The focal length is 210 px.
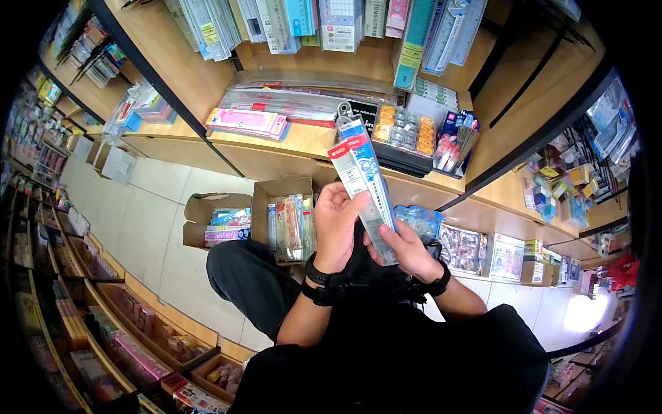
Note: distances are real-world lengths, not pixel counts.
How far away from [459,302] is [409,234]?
0.585 feet

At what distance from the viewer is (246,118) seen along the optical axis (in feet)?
1.897

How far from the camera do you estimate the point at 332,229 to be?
0.300 m

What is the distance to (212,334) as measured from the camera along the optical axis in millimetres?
831

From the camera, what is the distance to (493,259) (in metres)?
0.781

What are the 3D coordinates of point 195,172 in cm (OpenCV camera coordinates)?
(-73.3, -19.0, 107.4)

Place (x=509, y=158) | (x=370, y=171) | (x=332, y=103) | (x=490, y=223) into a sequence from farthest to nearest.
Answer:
1. (x=490, y=223)
2. (x=332, y=103)
3. (x=509, y=158)
4. (x=370, y=171)

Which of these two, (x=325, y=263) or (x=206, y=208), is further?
(x=206, y=208)

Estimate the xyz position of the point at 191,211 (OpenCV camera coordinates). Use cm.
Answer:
(-58.1, 3.2, 82.6)

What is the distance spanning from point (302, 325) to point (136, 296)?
4.156ft

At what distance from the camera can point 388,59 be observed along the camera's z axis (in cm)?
52.6

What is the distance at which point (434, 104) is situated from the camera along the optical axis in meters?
0.475

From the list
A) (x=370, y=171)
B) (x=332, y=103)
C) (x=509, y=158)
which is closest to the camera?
(x=370, y=171)

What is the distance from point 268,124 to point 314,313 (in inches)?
19.58

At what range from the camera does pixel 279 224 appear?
3.056ft

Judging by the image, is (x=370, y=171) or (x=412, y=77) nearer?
(x=370, y=171)

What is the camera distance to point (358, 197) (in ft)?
1.000

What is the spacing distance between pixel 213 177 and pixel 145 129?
1.578ft

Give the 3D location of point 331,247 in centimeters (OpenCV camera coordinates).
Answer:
(1.5, 6.0, 29.7)

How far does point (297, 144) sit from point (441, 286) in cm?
52.5

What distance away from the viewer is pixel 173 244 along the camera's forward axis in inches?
38.02

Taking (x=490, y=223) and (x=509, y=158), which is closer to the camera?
(x=509, y=158)

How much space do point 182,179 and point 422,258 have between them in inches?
49.81
